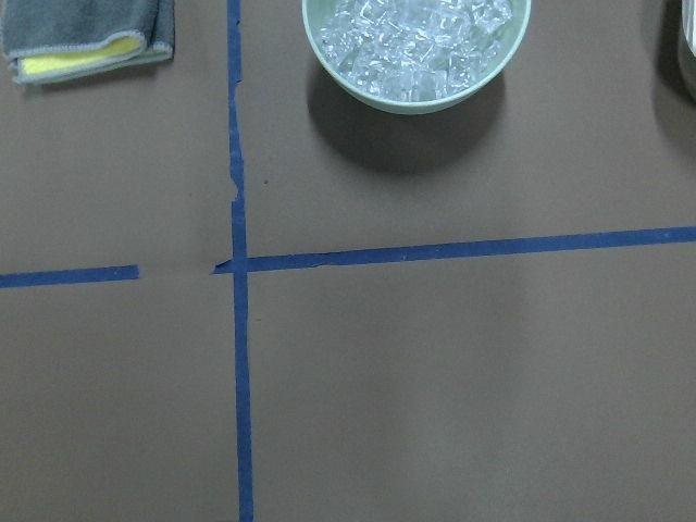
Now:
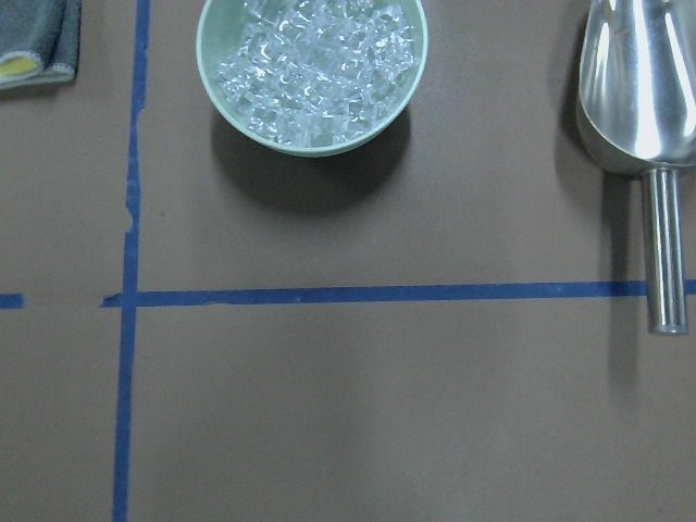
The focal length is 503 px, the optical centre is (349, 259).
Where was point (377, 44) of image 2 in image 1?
[474, 0]
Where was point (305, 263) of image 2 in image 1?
[408, 222]
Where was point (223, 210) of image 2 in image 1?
[324, 175]
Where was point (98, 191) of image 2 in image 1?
[203, 164]
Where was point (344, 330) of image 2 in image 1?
[451, 285]
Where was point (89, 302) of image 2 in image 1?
[202, 270]
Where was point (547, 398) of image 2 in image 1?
[661, 343]
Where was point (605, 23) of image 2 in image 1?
out of view
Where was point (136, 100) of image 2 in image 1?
[233, 74]
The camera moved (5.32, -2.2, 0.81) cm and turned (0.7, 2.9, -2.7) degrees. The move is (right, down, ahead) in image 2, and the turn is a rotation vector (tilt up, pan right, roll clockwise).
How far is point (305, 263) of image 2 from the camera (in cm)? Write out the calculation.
Match in image 1: (408, 222)
Lens distortion: small
Corrected for the turn = (408, 222) rotated by (-0.7, -2.9, 2.7) degrees = (384, 231)
Disparity in x = 384 - 305 = 79 px
Pixels from centre = 384 - 349 = 35 px
Depth = (focal length * move right - pixels from centre * move ahead) / disparity = (503 * 5.32 - 35 * 0.81) / 79 = (2675.96 - 28.35) / 79 = 2647.61 / 79 = 33.5 cm
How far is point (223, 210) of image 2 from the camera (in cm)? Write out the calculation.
Match in image 1: (324, 175)
Lens distortion: small
Corrected for the turn = (324, 175) rotated by (-0.7, -2.9, 2.7) degrees = (302, 179)
Disparity in x = 302 - 223 = 79 px
Pixels from centre = 302 - 349 = -47 px
Depth = (focal length * move right - pixels from centre * move ahead) / disparity = (503 * 5.32 - (-47) * 0.81) / 79 = (2675.96 - (-38.07)) / 79 = 2714.03 / 79 = 34.4 cm
